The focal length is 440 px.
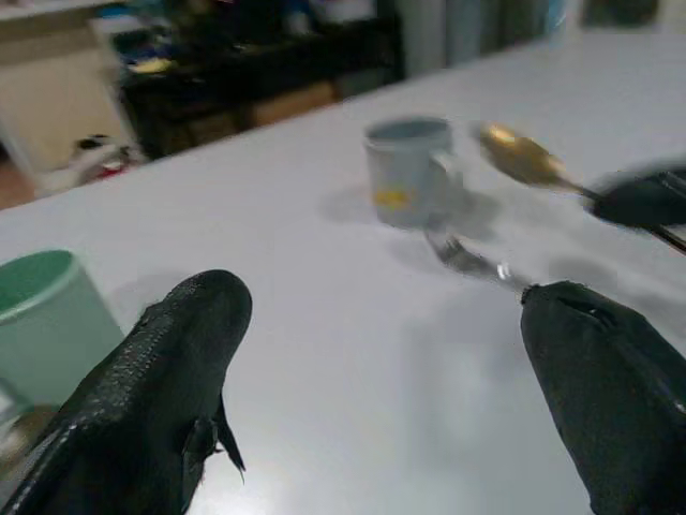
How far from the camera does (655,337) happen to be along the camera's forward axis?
7.1cm

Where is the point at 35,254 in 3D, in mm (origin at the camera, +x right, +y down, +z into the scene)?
(-211, -2, 295)

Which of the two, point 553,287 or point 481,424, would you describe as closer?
point 553,287

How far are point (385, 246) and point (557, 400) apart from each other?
0.296m

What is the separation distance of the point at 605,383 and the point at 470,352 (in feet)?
0.664

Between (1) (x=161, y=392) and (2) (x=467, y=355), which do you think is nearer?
(1) (x=161, y=392)

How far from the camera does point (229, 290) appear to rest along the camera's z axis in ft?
0.309

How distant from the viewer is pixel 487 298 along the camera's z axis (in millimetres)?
304

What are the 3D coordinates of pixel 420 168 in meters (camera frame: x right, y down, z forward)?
(0.061, -0.073, 0.361)

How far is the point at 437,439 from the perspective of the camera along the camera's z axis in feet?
0.735

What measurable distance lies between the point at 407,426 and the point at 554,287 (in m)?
0.164

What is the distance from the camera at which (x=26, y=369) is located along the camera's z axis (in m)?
0.257

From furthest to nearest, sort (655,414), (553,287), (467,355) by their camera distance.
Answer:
1. (467,355)
2. (553,287)
3. (655,414)

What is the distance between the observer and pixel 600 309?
3.10 inches

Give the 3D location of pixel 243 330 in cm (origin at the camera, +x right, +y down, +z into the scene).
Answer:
(-2.4, 1.7, 10.2)

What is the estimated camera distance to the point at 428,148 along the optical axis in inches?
13.89

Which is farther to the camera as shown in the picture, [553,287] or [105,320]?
[105,320]

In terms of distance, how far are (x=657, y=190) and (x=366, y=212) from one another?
253 mm

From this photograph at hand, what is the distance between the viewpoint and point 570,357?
0.264ft

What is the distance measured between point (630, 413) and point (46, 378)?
0.999 feet

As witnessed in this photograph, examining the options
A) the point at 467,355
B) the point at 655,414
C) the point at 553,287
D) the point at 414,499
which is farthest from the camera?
the point at 467,355

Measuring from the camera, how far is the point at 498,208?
39.8 centimetres

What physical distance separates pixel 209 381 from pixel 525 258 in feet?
0.991
